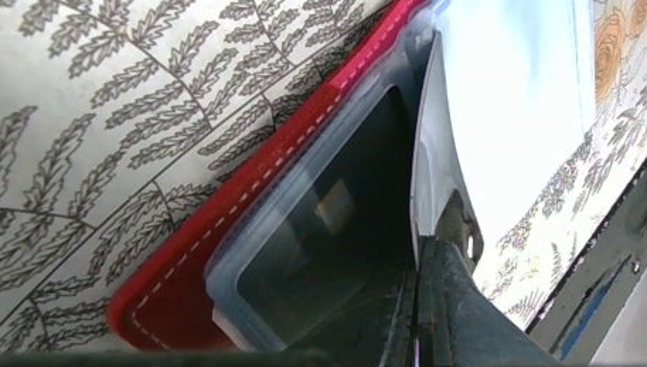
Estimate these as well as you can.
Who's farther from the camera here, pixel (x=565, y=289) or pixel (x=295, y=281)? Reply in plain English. The farther one is pixel (x=565, y=289).
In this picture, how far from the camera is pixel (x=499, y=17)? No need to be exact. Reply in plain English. I'd say 6 inches.
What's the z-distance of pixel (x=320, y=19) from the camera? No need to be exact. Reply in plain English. The depth is 5 inches.
